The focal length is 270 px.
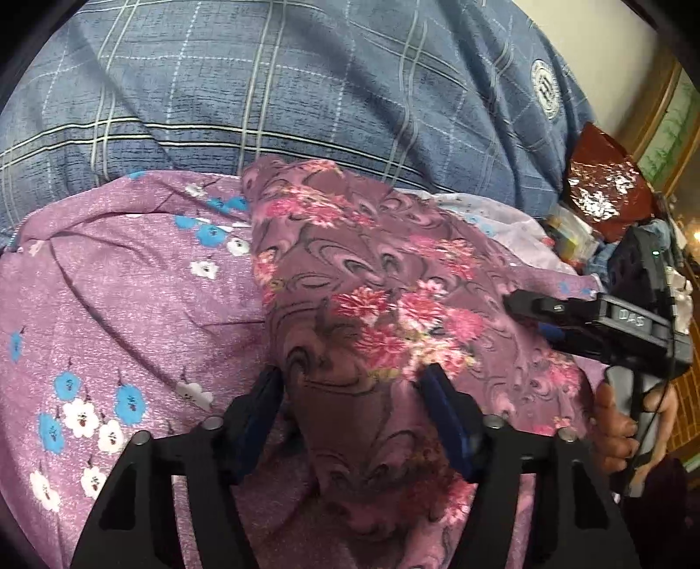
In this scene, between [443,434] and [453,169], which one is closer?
[443,434]

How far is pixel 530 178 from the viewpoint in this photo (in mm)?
382

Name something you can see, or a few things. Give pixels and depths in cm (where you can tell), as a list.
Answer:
- purple flowered bedsheet (110,307)
- rumpled floral garment (372,272): 14.8 cm

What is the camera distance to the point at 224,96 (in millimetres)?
166

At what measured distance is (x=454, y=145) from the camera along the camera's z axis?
0.942 ft

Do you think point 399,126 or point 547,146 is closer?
point 399,126

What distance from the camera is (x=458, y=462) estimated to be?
0.219ft

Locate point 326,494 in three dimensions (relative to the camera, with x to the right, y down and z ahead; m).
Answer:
(-0.010, 0.085, 0.094)

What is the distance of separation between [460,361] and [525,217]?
381 millimetres

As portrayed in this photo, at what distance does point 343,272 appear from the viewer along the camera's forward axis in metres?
0.140

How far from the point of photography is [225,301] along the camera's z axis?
0.497 ft

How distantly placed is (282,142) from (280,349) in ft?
0.640

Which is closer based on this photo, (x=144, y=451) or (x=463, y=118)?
(x=144, y=451)

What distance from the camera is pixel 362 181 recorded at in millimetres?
231

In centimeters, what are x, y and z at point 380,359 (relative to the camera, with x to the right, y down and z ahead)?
(1.3, 2.7, 11.5)

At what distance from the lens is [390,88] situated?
0.218 metres

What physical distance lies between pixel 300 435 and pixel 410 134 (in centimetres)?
30.0

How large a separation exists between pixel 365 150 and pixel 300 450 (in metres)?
0.272
